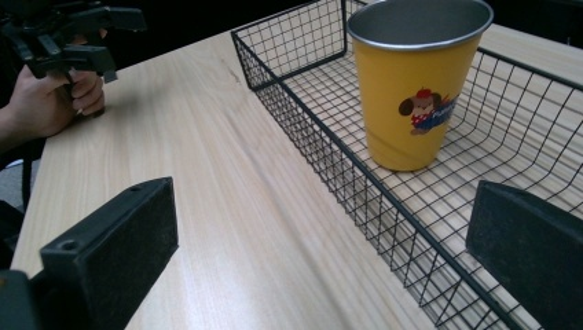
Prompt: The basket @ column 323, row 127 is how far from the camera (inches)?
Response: About 7.3 in.

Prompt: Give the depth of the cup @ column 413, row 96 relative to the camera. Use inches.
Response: I'd say 7.4 in.

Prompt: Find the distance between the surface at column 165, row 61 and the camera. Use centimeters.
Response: Around 51.1 cm.

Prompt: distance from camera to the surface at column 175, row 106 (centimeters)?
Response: Estimated at 39.5 cm.

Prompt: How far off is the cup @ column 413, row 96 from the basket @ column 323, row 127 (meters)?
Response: Looks like 0.060 m.

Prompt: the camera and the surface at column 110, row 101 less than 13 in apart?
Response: no

